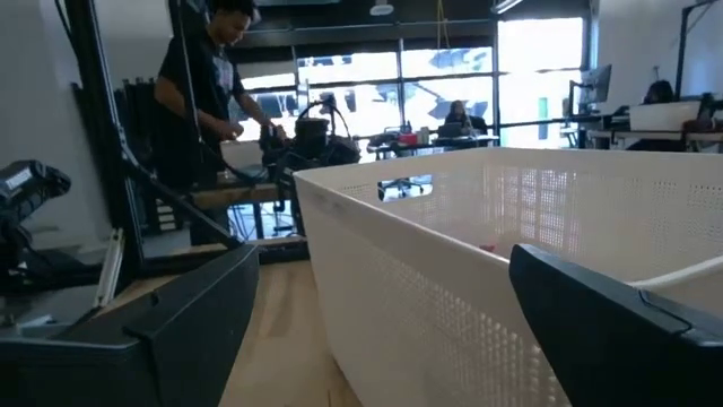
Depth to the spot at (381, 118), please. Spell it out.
Four hundred seventy-two centimetres.
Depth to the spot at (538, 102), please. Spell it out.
Four hundred sixty-nine centimetres.
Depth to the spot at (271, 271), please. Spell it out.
Seventy-one centimetres.
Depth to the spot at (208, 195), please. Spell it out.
One hundred seventy-one centimetres.
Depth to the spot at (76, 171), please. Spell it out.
Three hundred forty-five centimetres.
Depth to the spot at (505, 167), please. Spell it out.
Forty-seven centimetres.
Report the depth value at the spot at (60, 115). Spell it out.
Three hundred thirty-nine centimetres.
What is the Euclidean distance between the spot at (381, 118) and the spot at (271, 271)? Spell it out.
Four hundred twenty-one centimetres.
